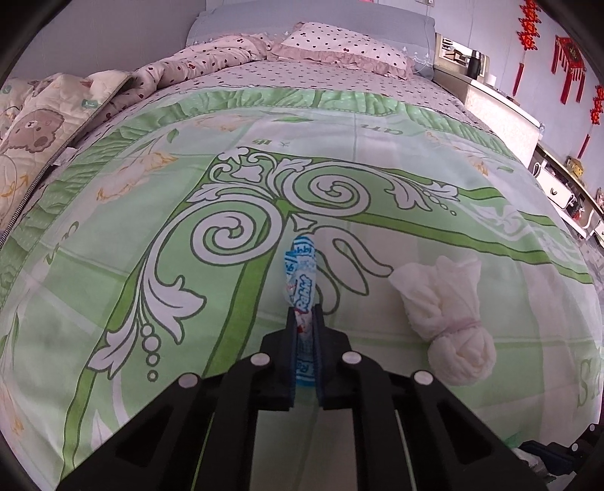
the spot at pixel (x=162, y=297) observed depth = 127mm
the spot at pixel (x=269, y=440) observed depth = 83mm
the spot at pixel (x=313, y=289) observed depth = 120mm
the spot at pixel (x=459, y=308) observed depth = 97mm
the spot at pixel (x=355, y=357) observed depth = 78mm
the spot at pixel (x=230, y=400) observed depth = 57mm
